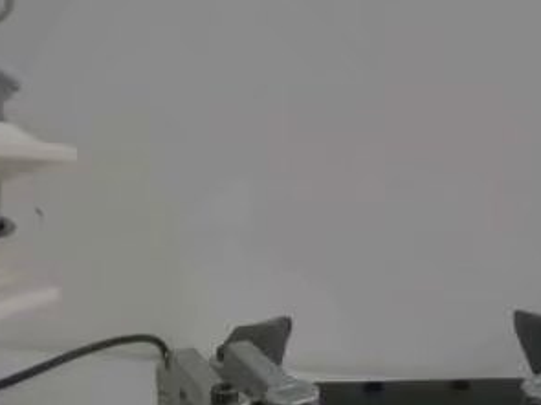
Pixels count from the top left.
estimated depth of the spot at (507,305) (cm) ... 58.4
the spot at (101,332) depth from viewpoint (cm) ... 62.5
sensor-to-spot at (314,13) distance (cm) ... 58.2
